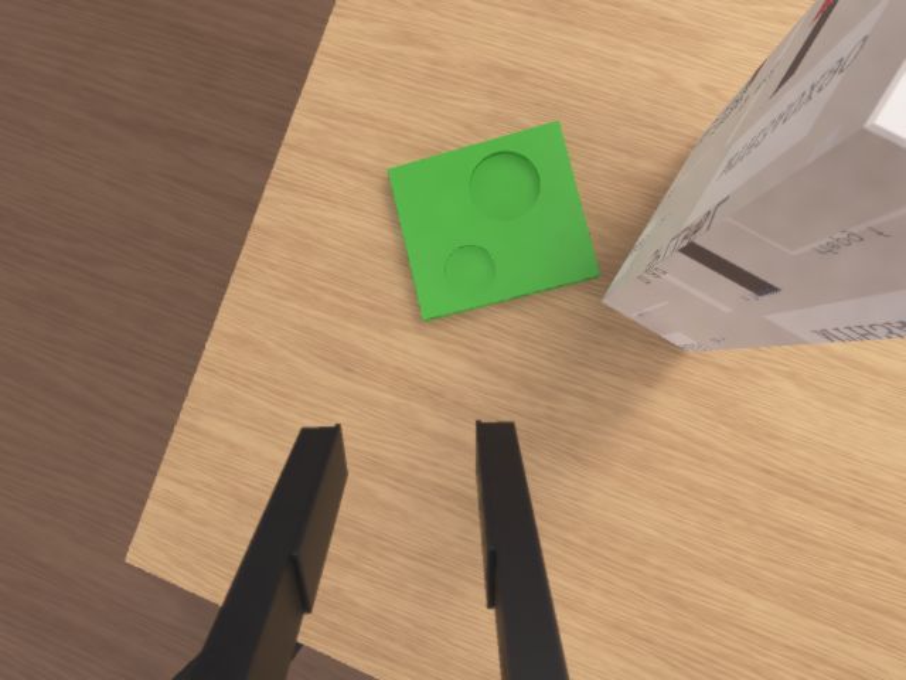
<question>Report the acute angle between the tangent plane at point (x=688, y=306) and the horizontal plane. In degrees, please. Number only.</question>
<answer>90</answer>
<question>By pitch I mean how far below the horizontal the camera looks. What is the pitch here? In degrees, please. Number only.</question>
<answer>83</answer>
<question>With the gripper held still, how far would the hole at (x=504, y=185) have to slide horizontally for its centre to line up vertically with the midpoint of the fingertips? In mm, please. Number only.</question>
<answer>130</answer>
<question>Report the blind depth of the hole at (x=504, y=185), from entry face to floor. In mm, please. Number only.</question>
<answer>4</answer>
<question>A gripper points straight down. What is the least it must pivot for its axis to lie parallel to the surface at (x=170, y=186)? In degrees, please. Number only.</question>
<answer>90</answer>
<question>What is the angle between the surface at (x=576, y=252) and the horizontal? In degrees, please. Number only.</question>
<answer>0</answer>
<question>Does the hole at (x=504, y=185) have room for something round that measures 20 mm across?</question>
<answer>Yes</answer>
